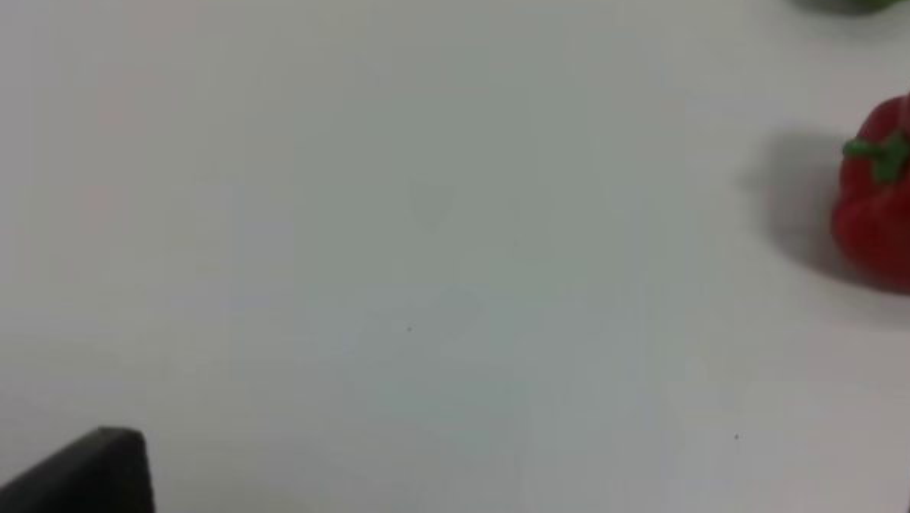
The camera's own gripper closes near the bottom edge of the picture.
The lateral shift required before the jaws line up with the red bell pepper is 16.0cm right.
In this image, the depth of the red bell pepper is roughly 37.2cm.
